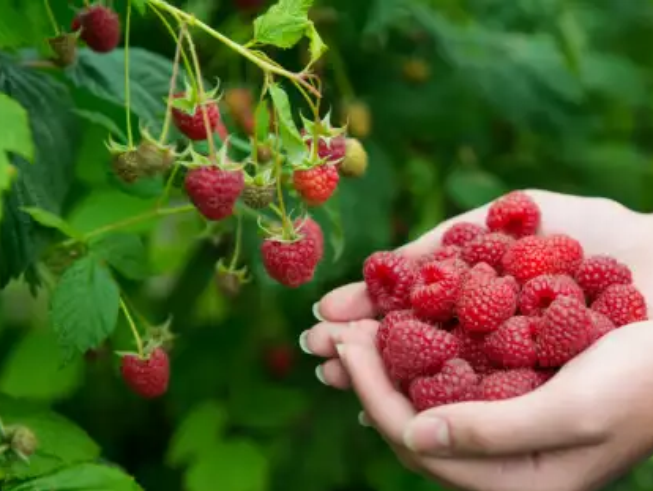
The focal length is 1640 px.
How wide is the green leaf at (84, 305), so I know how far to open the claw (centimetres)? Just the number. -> 2.3
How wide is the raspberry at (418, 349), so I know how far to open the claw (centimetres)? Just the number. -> 2.0
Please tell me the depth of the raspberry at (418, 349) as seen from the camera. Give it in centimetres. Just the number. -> 59.7
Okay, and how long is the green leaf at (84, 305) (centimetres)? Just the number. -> 3.3
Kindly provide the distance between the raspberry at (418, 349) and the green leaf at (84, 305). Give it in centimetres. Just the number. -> 12.0
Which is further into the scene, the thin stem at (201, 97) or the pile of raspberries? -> pile of raspberries
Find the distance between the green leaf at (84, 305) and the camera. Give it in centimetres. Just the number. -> 56.8
